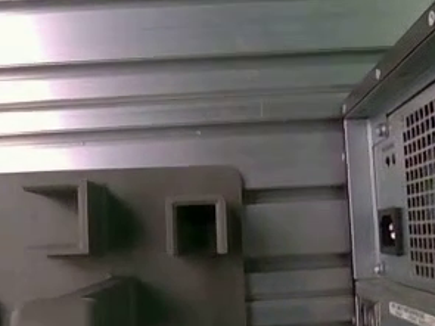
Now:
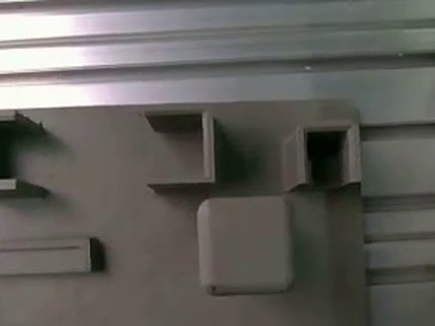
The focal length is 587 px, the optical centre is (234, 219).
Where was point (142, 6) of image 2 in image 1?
[38, 76]
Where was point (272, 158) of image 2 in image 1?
[157, 222]
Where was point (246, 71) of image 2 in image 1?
[136, 138]
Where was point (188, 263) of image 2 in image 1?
[77, 322]
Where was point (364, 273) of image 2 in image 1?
out of view
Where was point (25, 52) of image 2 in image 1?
out of view
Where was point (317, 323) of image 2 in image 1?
out of view
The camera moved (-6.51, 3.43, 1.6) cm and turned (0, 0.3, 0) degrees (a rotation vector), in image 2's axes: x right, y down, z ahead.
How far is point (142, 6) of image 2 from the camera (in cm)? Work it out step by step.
Same point in image 1: (38, 76)
Lens distortion: small
Without the rotation = (38, 76) rotated by (0, -0.3, 0) degrees = (35, 76)
Shift in x = 35 − 142 = -107 px
Pixels from centre = 35 − 234 = -199 px
Depth = (focal length × move right − pixels from centre × move ahead) ÷ shift = (587 × (-6.51) − (-199) × 1.6) ÷ (-107) = (-3821.37 − (-318.4)) ÷ (-107) = -3502.97 ÷ (-107) = 32.7 cm
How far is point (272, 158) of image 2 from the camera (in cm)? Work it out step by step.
Same point in image 1: (157, 222)
Lens distortion: small
Without the rotation = (157, 222) rotated by (0, -0.3, 0) degrees = (154, 222)
Shift in x = 154 − 272 = -118 px
Pixels from centre = 154 − 234 = -80 px
Depth = (focal length × move right − pixels from centre × move ahead) ÷ shift = (587 × (-6.51) − (-80) × 1.6) ÷ (-118) = (-3821.37 − (-128)) ÷ (-118) = -3693.37 ÷ (-118) = 31.3 cm
